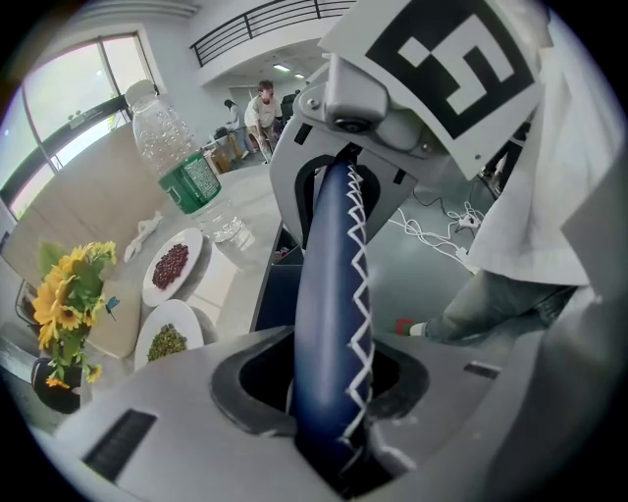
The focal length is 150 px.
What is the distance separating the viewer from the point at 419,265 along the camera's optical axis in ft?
2.982

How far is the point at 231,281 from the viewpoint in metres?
0.163

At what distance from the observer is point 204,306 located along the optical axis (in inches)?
5.79

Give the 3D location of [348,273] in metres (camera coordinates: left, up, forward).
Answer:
(-0.016, -0.010, 0.068)

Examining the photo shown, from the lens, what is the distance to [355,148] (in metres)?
0.089

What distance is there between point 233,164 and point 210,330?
423.2cm

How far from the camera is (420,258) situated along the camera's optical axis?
3.058 ft

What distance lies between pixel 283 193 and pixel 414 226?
129.5 centimetres

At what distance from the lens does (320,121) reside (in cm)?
6.6

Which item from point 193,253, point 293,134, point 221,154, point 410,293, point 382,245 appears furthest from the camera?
point 221,154

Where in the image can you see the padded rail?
(332,293)

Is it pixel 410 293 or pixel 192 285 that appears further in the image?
pixel 410 293

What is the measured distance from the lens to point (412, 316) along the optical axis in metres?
0.765

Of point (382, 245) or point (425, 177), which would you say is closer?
point (425, 177)

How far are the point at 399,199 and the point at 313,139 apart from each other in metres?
0.075

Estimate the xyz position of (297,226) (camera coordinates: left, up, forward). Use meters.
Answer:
(0.016, 0.022, 0.130)

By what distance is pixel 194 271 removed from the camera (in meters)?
0.183

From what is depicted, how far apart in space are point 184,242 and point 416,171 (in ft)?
1.123
